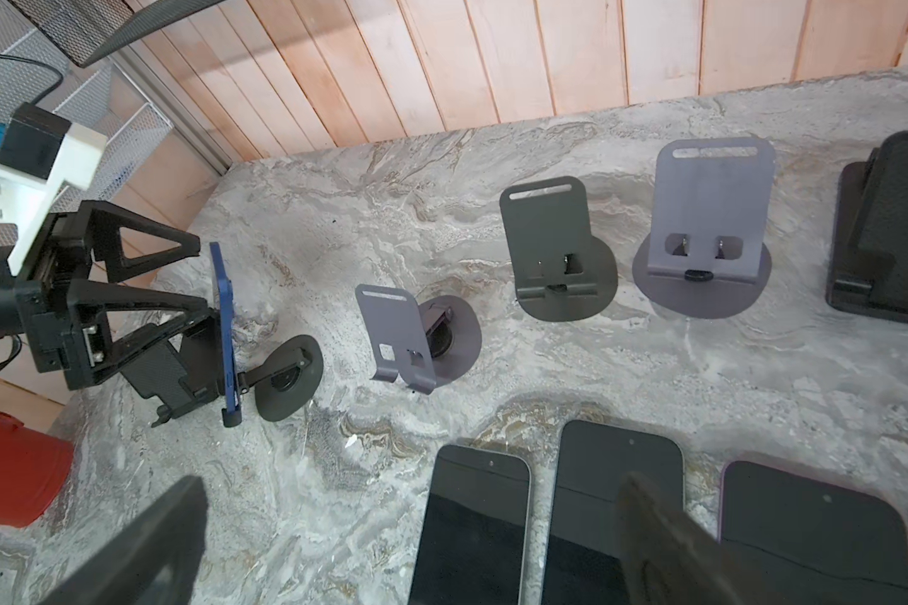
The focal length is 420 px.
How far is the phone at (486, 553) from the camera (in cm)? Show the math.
Real size ≈ 7.0 cm
Opposite edges: (420, 541), (523, 560)
Size in the image = sqrt((523 - 420)^2 + (560 - 541)^2) = 105 px
Depth = focal length * real size / size in the image = 420 * 7.0 / 105 = 28.0 cm
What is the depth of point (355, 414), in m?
0.380
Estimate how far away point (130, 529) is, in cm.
7.6
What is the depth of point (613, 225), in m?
0.372
